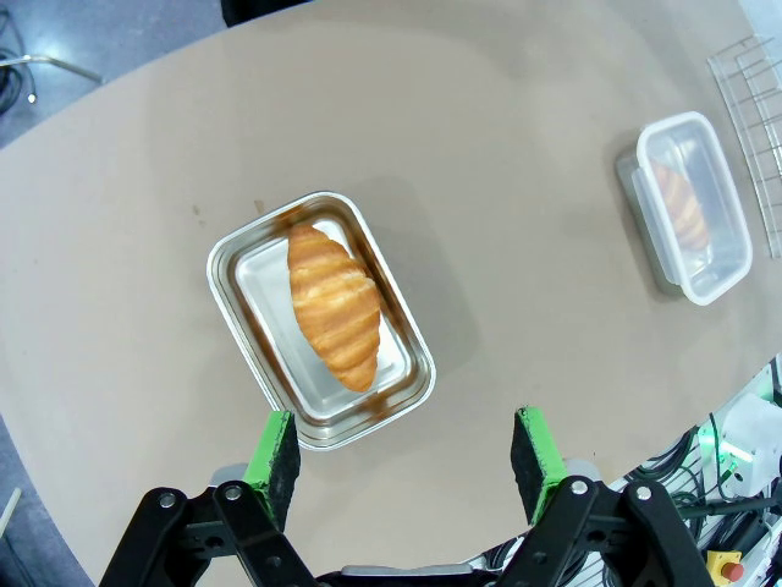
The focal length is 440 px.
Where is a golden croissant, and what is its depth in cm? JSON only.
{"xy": [335, 296], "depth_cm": 33.8}
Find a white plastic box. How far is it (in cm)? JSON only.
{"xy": [675, 176], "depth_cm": 37.3}
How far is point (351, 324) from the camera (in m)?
0.343
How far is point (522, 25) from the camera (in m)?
0.394
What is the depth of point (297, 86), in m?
0.369
